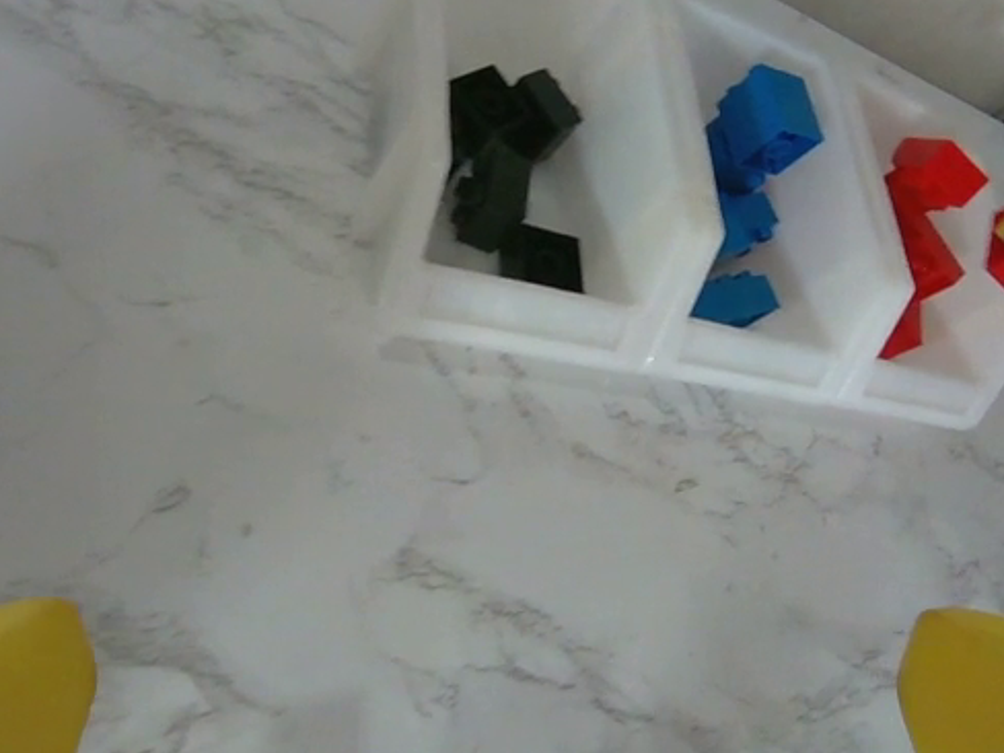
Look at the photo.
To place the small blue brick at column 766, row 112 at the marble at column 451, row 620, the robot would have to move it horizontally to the left in the image.
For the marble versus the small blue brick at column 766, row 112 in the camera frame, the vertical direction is down.
